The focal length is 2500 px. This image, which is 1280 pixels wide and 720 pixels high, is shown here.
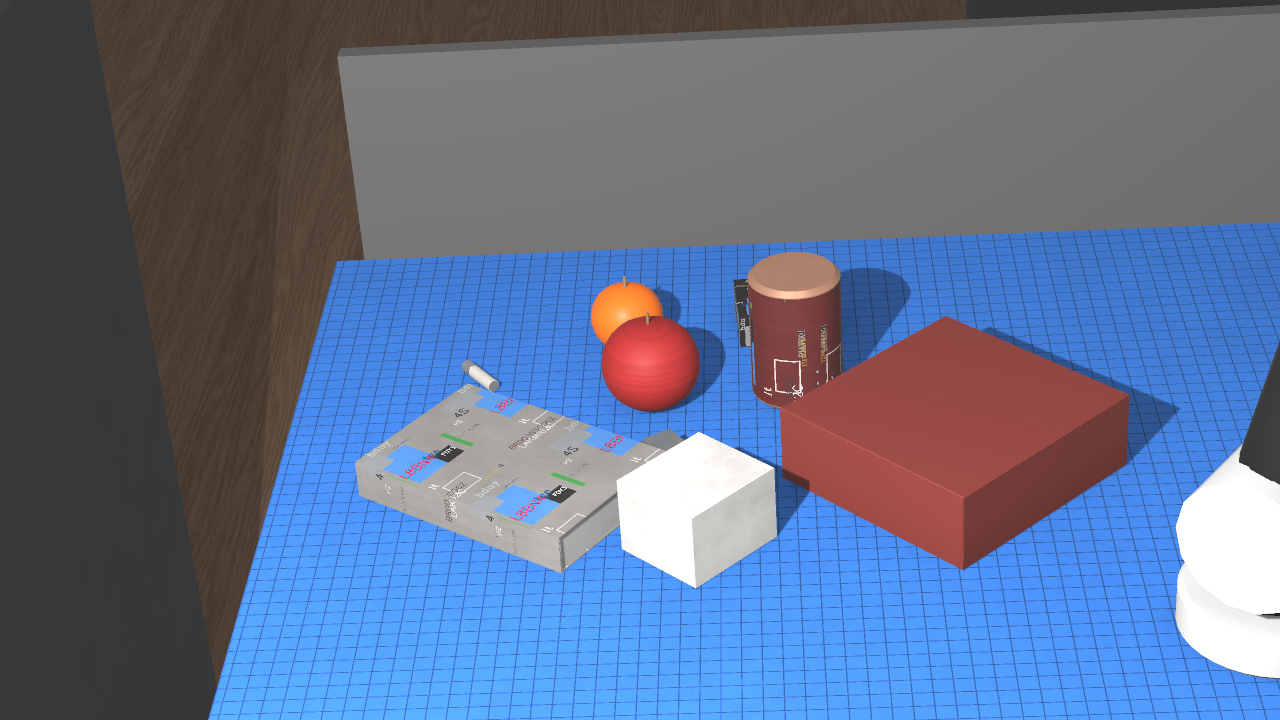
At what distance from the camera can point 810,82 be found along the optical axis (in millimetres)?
2393

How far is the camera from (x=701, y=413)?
201.9 cm

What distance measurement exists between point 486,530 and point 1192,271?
27.44 inches

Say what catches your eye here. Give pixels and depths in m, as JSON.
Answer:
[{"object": "box", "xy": [954, 439], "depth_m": 1.844}, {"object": "can", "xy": [794, 325], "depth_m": 1.968}]

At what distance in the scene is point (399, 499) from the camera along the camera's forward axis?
1.916 metres

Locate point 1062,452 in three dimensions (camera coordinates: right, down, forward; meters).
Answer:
(0.312, 0.068, 1.847)

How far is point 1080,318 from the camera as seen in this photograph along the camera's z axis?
2.113 meters

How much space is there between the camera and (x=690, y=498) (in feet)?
5.907

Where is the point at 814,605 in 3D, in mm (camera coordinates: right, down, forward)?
(124, 175, 1785)

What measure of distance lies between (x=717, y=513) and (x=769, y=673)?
0.136 meters

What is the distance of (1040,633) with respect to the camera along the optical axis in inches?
68.51

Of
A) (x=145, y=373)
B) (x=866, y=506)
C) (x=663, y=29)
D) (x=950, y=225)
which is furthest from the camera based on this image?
(x=663, y=29)

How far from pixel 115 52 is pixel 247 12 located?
0.266 m

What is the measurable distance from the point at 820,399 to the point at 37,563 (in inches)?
24.64

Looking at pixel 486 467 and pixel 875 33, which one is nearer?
pixel 486 467

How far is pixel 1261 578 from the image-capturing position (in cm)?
165.1

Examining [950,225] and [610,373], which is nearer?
[610,373]

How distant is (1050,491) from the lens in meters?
1.854
